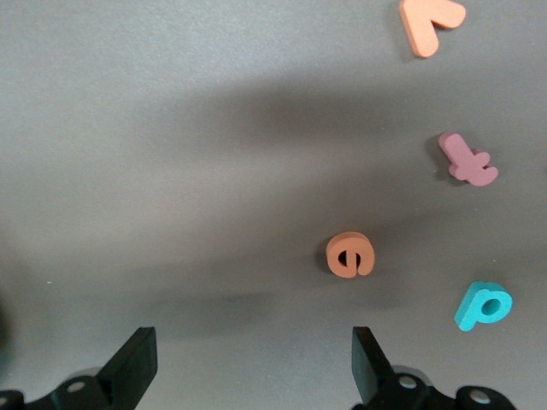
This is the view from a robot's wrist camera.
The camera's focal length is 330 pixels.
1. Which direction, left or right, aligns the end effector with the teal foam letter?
Right.
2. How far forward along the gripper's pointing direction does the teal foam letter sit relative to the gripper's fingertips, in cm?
Roughly 3.2 cm.
